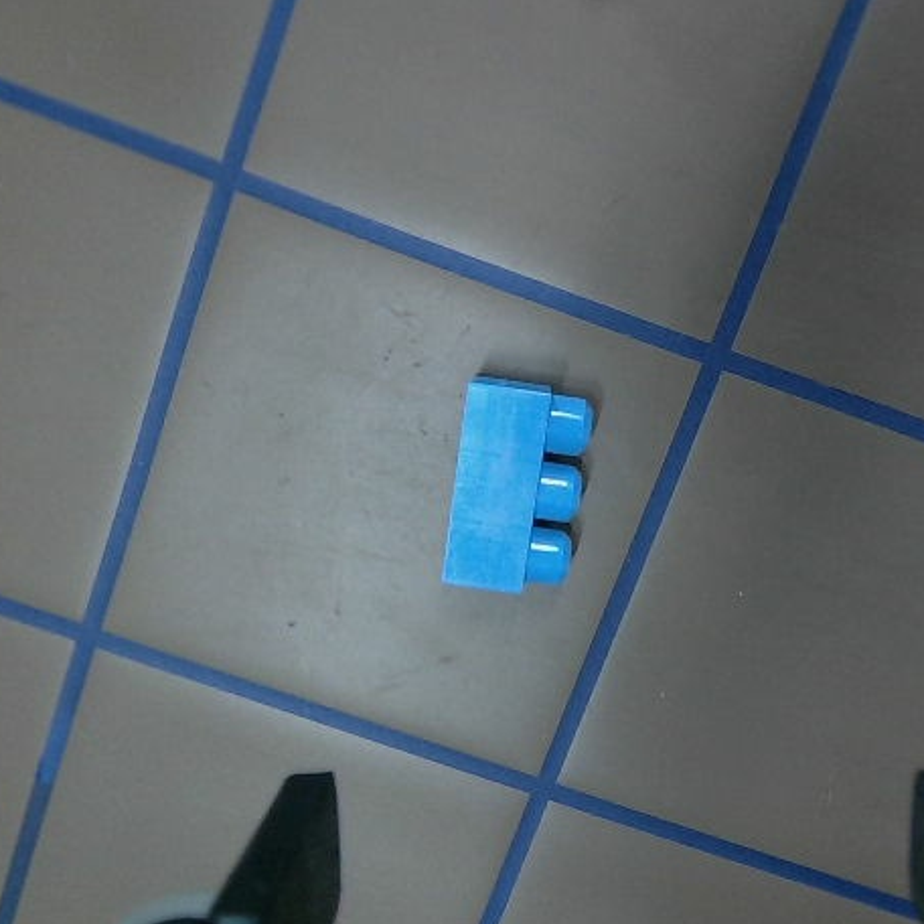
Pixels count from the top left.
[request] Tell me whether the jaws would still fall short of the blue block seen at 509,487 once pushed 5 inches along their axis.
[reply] yep
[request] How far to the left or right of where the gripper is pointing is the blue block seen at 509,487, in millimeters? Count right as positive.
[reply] -37
